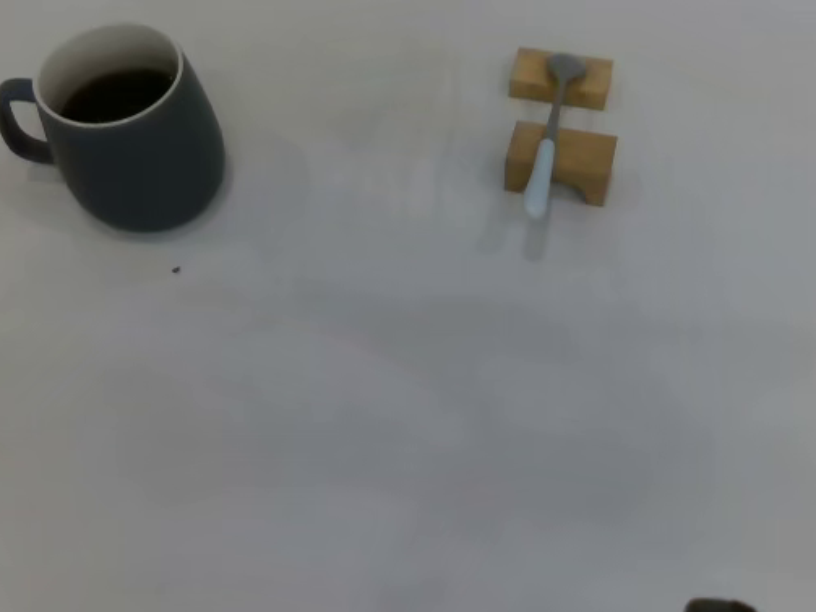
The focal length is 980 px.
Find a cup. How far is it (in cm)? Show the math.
Position in the image: (135, 145)
Opposite edges: (62, 173), (200, 84)
Size in pixels = sqrt((200 - 62)^2 + (173 - 84)^2) = 164 px
True size: about 8.9 cm
Depth = focal length * true size / size in pixels = 980 * 8.9 / 164 = 53.2 cm
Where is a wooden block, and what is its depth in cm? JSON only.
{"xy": [532, 81], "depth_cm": 60.5}
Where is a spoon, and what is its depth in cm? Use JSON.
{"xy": [565, 65], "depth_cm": 60.7}
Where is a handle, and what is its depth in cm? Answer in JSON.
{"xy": [536, 195], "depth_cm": 53.2}
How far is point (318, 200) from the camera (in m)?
0.581
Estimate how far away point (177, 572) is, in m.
0.477
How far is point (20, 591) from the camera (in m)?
0.475
